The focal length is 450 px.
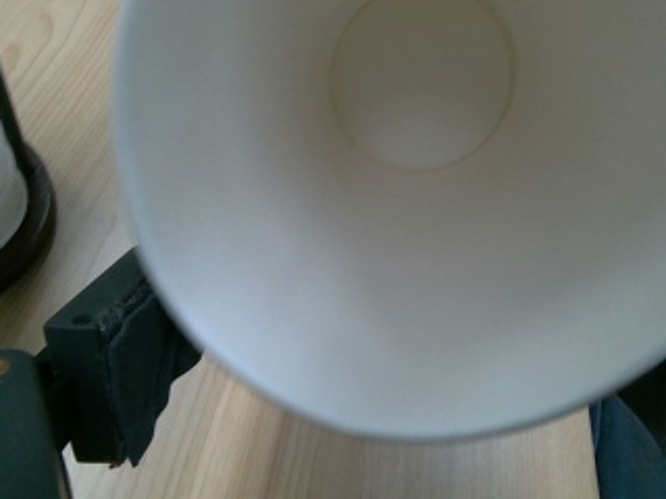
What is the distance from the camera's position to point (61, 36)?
0.266 metres

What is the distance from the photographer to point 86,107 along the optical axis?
245 mm

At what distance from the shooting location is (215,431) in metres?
0.182

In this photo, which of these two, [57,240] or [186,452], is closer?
[186,452]

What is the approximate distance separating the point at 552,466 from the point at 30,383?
22.5cm

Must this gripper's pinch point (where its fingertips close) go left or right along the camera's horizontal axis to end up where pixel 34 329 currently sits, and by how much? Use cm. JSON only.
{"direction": "left", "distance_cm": 13.2}

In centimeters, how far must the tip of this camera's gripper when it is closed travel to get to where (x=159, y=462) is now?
12.1

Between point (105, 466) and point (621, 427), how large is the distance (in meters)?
0.235

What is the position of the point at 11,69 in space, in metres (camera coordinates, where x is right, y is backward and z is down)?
(-0.176, -0.245, -0.098)

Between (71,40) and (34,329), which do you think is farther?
(71,40)

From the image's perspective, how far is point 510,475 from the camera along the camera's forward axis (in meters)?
0.205

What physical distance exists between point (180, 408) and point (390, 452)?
3.59 inches

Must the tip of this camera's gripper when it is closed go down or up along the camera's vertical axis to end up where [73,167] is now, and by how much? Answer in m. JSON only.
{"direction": "up", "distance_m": 0.049}

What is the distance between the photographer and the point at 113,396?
2.68 inches

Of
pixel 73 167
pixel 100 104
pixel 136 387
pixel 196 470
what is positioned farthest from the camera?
pixel 100 104

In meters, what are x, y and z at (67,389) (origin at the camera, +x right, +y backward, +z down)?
(-0.039, -0.066, 0.021)

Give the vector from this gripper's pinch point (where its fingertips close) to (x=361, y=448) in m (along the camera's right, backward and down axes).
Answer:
(0.002, -0.080, 0.078)

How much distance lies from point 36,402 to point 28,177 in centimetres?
18.4

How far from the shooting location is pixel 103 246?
0.685 feet

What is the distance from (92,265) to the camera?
8.00 inches

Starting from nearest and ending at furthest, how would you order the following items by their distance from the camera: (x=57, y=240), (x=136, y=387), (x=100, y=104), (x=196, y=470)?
(x=136, y=387) < (x=196, y=470) < (x=57, y=240) < (x=100, y=104)

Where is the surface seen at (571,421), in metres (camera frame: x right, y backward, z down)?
(0.119, -0.225, 0.086)

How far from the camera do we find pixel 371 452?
0.637ft

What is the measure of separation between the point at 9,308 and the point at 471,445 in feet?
0.686

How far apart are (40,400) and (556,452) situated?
228mm

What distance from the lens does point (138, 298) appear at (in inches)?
2.94

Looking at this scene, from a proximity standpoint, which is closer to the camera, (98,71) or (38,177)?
(38,177)
